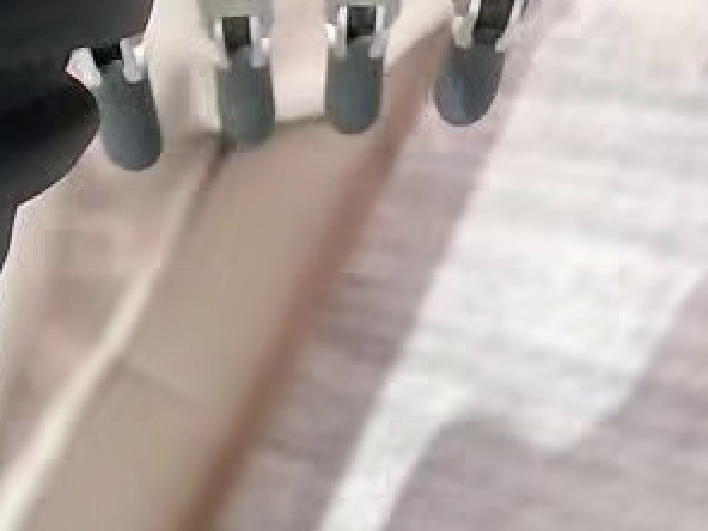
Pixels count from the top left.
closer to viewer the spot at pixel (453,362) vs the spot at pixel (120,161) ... spot at pixel (120,161)
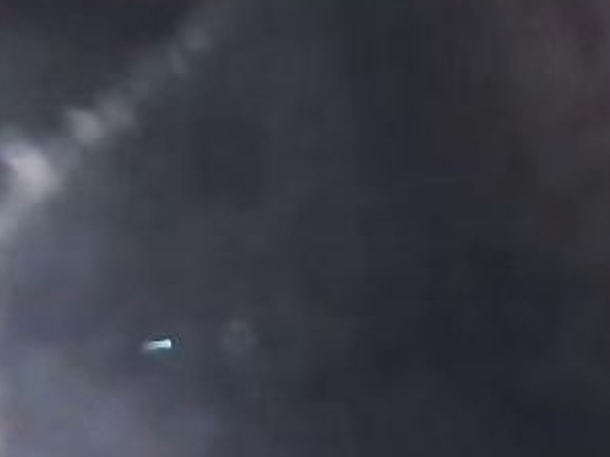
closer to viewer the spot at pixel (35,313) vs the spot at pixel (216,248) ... spot at pixel (216,248)
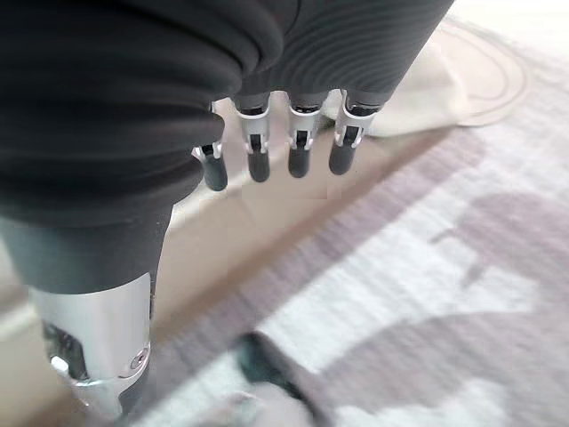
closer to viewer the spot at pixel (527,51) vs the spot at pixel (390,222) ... spot at pixel (390,222)
